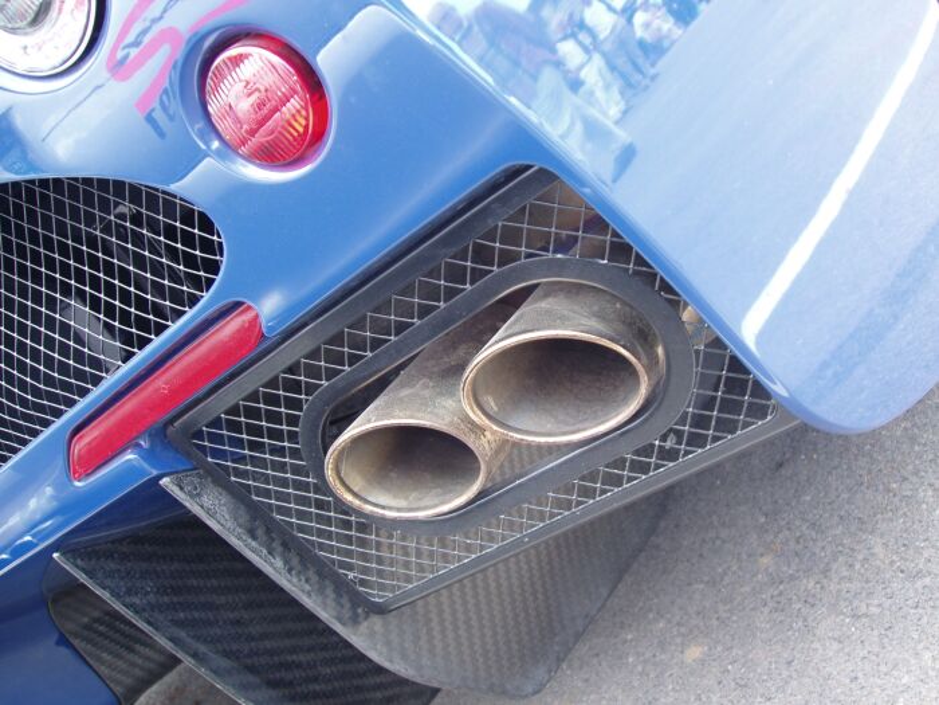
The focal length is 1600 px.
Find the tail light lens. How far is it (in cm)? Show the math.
Position in the image: (266, 101)
Endpoints: (227, 49), (305, 155)
Size in the image = √((305 − 227)² + (155 − 49)²) = 132 px
Physical size ≈ 8.8 cm
Depth = focal length × physical size / size in the image = 1600 × 8.8 / 132 = 106.7 cm
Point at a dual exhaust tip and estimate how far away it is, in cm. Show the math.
Position in the image: (495, 399)
Endpoints: (332, 485), (645, 321)
Size in the image = √((645 − 332)² + (485 − 321)²) = 353 px
Physical size ≈ 26.8 cm
Depth = focal length × physical size / size in the image = 1600 × 26.8 / 353 = 121.5 cm
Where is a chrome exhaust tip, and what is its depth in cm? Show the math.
Position in the image: (421, 435)
Endpoints: (370, 513), (502, 309)
Size in the image = √((502 − 370)² + (513 − 309)²) = 243 px
Physical size ≈ 19.3 cm
Depth = focal length × physical size / size in the image = 1600 × 19.3 / 243 = 127.1 cm
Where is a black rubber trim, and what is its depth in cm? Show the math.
Position in the image: (553, 467)
Endpoints: (303, 454), (687, 336)
Size in the image = √((687 − 303)² + (454 − 336)²) = 402 px
Physical size ≈ 30.2 cm
Depth = focal length × physical size / size in the image = 1600 × 30.2 / 402 = 120.2 cm
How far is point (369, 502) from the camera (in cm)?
127.7
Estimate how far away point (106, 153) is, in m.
1.11
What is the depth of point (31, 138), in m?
1.12
